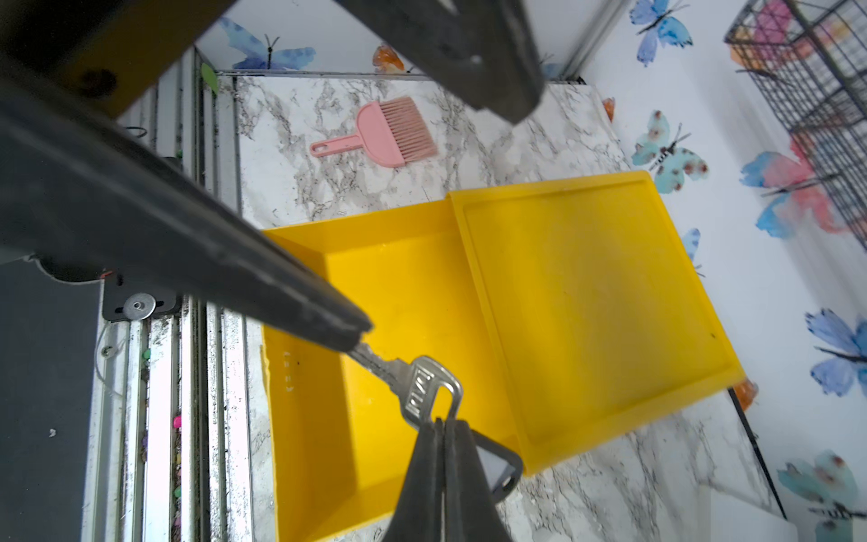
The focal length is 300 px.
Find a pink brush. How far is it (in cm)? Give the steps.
Location: (393, 134)
Edge pixels: (316, 157), (424, 121)
Size in pixels = √((424 − 316)² + (157 − 121)²) = 114 px
True size ≈ 18.8 cm
Depth = focal length × true size ÷ size in pixels = 300 × 18.8 ÷ 114 = 49.5 cm
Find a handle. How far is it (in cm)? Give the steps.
Location: (326, 147)
Edge pixels: (310, 151), (361, 139)
Size in pixels = √((361 − 310)² + (151 − 139)²) = 52 px
True size ≈ 8.0 cm
Depth = focal length × true size ÷ size in pixels = 300 × 8.0 ÷ 52 = 46.2 cm
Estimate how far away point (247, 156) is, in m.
0.442
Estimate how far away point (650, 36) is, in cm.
54.1
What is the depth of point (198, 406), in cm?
34.3
